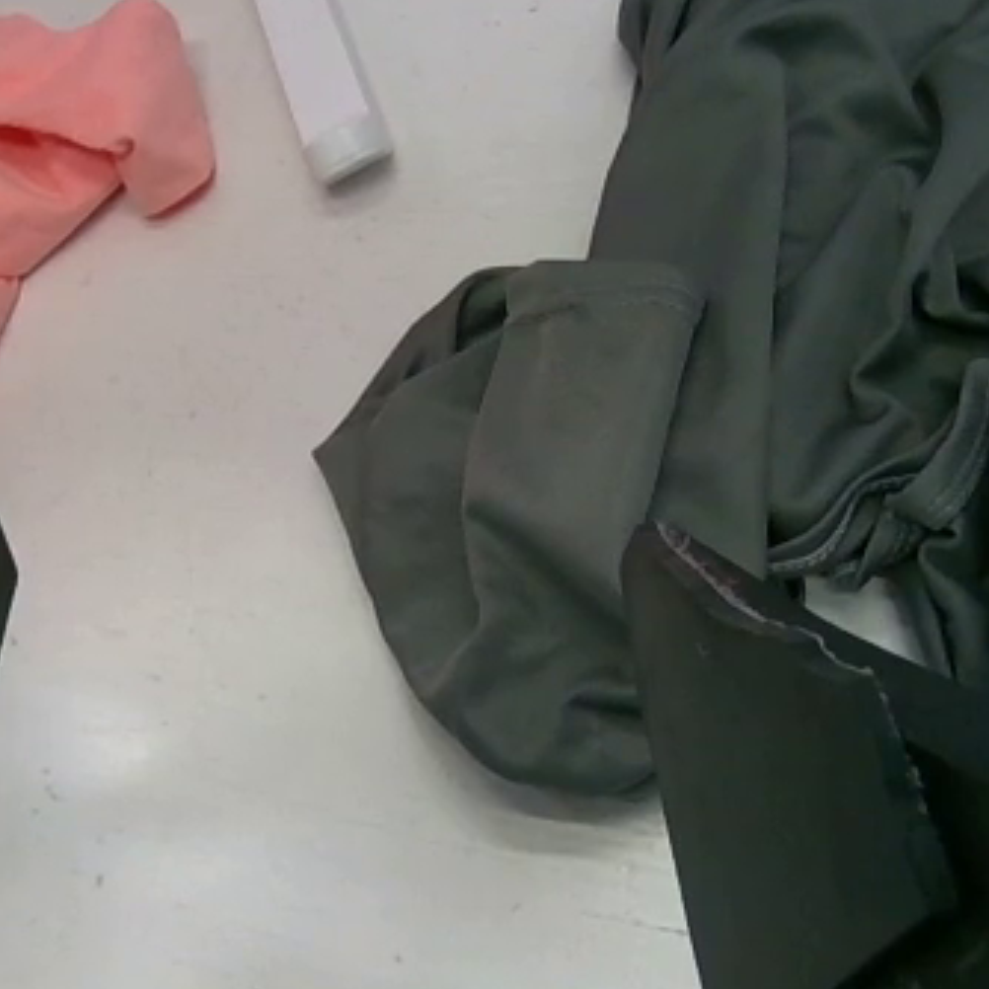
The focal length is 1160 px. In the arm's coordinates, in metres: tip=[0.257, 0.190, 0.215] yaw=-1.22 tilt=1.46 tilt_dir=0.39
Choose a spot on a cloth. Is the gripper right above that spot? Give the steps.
Cloth: pixel (931, 315)
Spot straight below the gripper: (585, 862)
Gap right in the picture ≈ 0.114 m
Gap up in the picture ≈ 0.131 m
Picture right, in the arm's axes = (cos(yaw), sin(yaw)) = (cos(-1.22), sin(-1.22)) = (0.344, -0.939)
Picture up, in the arm's axes = (-sin(yaw), cos(yaw)) = (0.939, 0.344)
Move = gap right * picture right + gap up * picture up = 0.114 * (0.344, -0.939) + 0.131 * (0.939, 0.344) = (0.162, -0.062) m
Goal = tip + move = (0.257, 0.190) + (0.162, -0.062) = (0.419, 0.128) m
Length of the move = sqrt(0.162^2 + (-0.062)^2) = 0.173 m
Lined up (within 0.02 m)? 0.173 >= 0.02, so no
